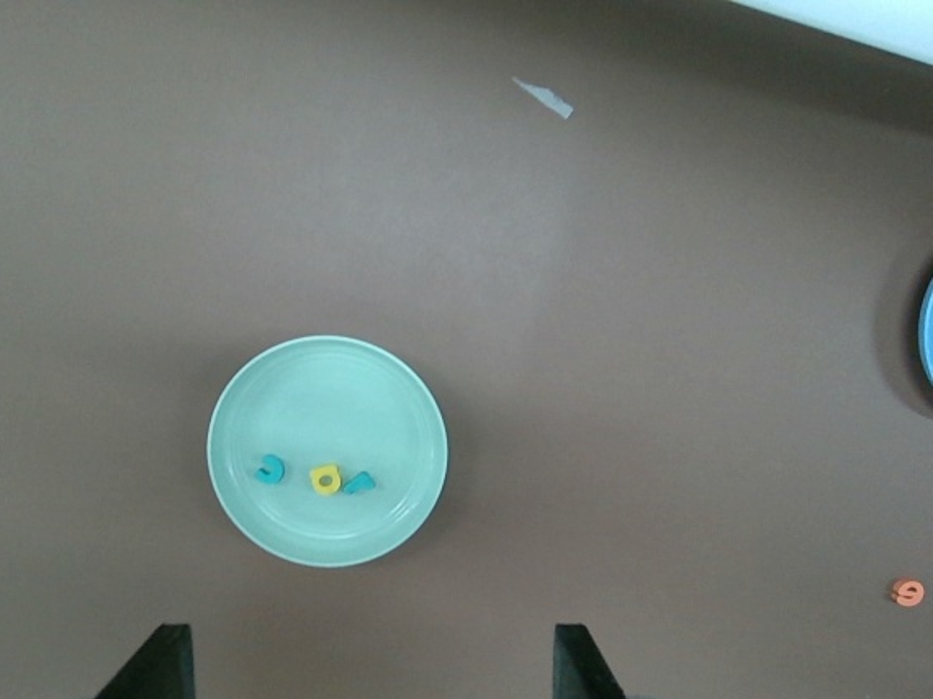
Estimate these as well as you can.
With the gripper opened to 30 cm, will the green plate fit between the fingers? yes
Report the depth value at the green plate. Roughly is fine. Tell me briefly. It's roughly 54 cm from the lens.
